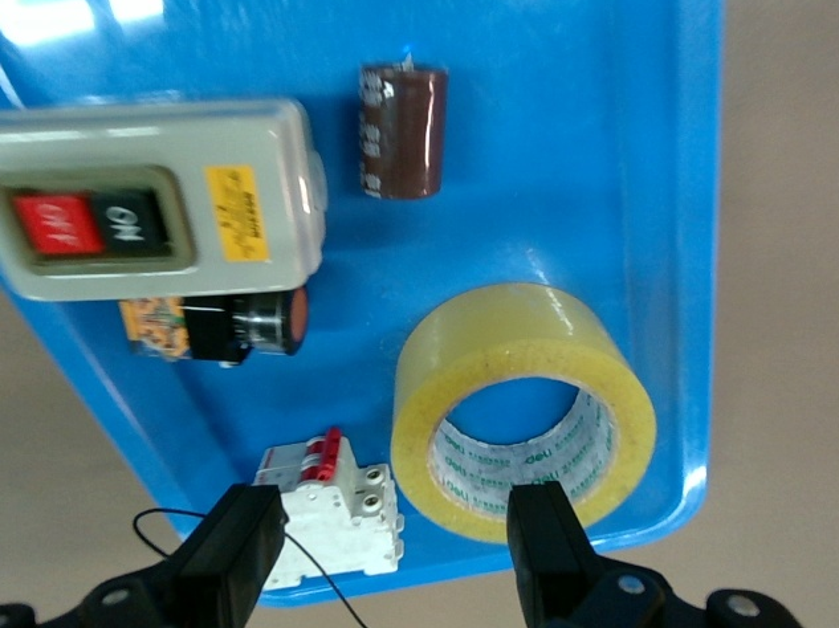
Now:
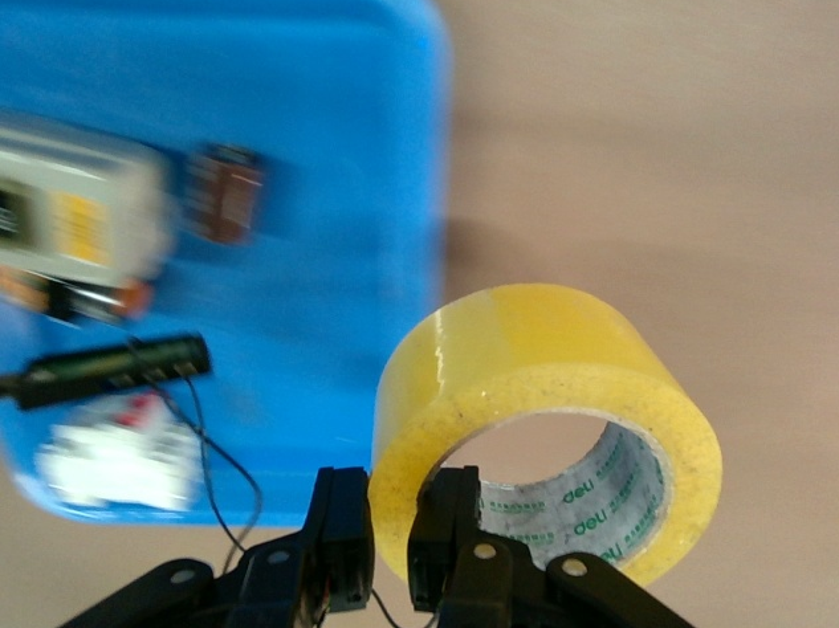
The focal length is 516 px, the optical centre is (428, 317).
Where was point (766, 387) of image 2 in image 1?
out of view
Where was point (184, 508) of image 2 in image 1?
[394, 569]
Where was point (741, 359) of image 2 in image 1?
out of view
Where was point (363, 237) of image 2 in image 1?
[578, 151]
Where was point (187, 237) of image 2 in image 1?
[342, 216]
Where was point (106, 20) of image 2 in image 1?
out of view
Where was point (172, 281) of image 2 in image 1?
[331, 282]
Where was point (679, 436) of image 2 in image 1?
moved
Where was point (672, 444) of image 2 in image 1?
moved
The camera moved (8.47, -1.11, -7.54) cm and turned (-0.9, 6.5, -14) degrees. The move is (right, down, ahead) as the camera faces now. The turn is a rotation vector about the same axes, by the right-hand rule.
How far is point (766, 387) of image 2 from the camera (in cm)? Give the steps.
Match in image 1: out of view, so can't triangulate
Estimated depth ≈ 33.4 cm
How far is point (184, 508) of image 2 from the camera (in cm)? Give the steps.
Match in image 1: (394, 569)
Lens distortion: small
With the camera's turn undone = (394, 569) rotated by (0.9, -6.5, 14) degrees = (275, 541)
Shift in x = 275 − 184 = 91 px
Pixels from centre = 275 − 428 = -153 px
Depth = (focal length × move right − pixels from centre × move ahead) ÷ shift = (516 × 8.47 − (-153) × (-7.54)) ÷ 91 = (4370.52 − 1153.62) ÷ 91 = 3216.9 ÷ 91 = 35.4 cm
